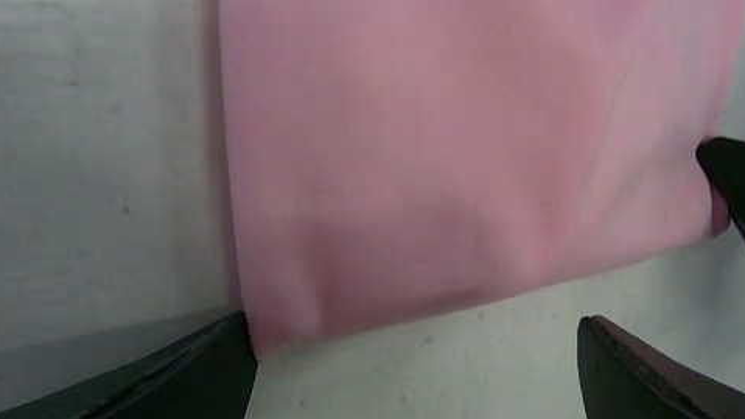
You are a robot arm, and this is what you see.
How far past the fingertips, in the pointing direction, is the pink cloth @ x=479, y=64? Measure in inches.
2.8 in
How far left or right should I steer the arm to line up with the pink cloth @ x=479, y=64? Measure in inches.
0.6 in to the right
